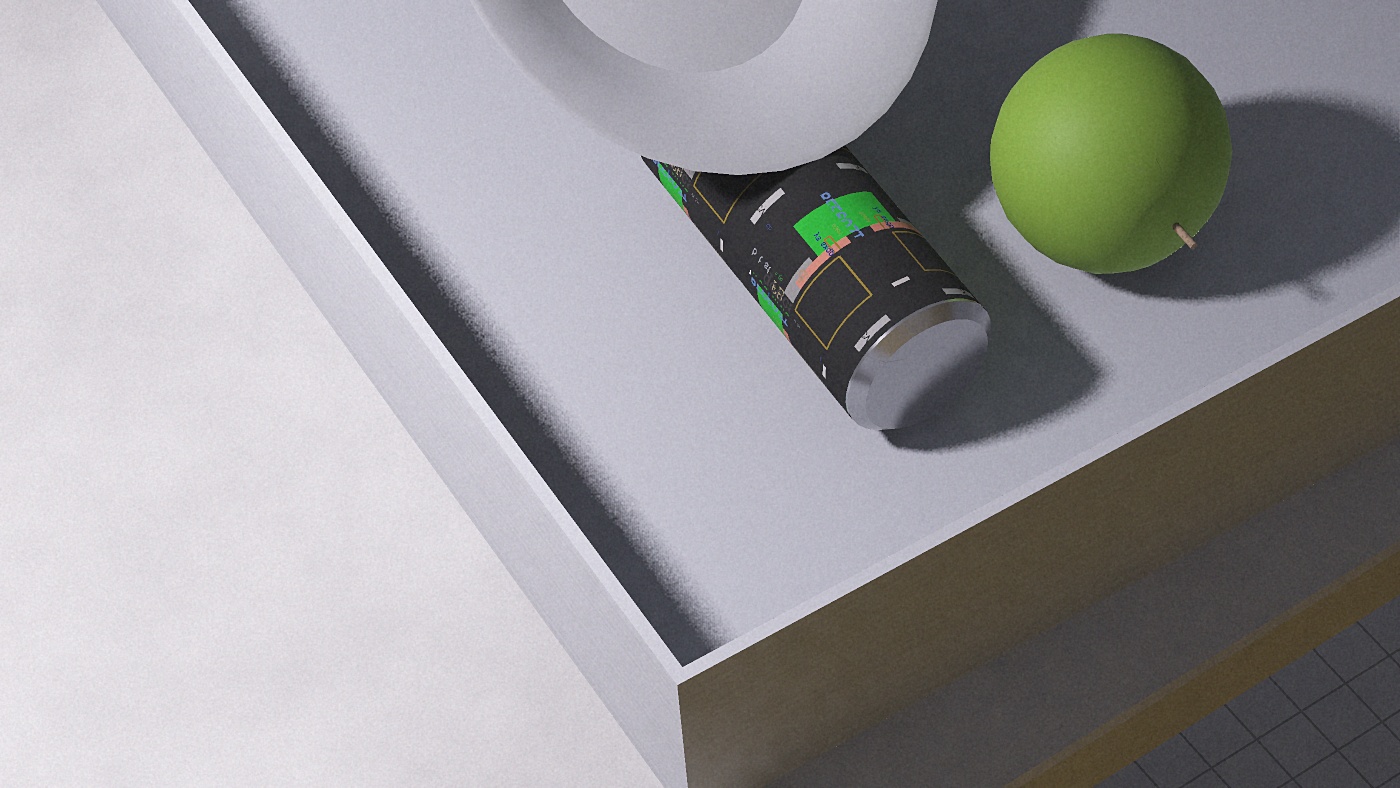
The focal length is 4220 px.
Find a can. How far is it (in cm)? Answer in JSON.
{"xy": [843, 282], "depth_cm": 129.0}
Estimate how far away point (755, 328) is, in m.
1.345
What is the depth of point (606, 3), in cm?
131.6
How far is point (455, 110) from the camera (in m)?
1.408
